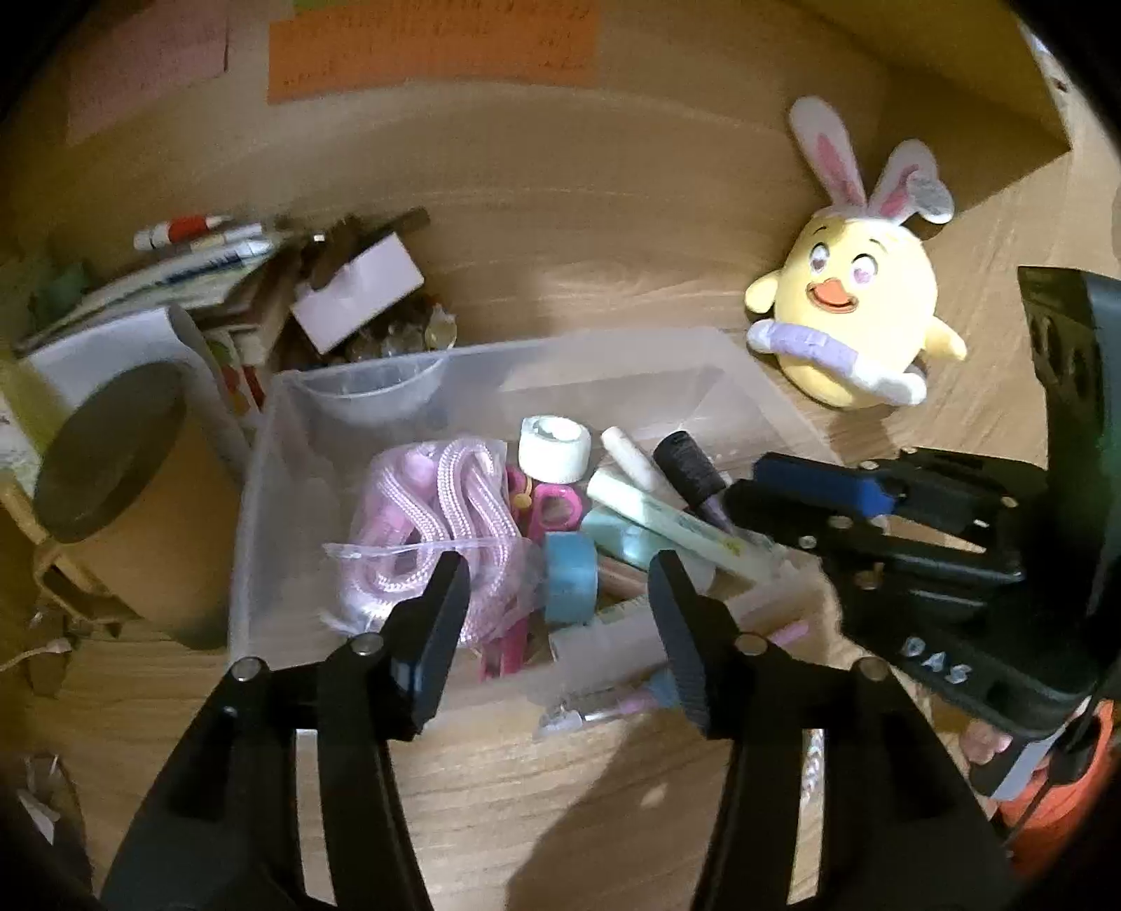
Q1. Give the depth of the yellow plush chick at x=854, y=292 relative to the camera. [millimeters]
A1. I'd say 260 mm.

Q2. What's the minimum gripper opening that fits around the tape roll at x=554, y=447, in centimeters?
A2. Something like 3.8 cm.

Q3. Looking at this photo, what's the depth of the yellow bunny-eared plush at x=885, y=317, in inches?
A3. 9.8 in from the camera.

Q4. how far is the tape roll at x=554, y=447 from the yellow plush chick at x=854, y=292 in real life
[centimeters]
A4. Approximately 26.4 cm.

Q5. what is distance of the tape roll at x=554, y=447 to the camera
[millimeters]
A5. 224 mm from the camera.

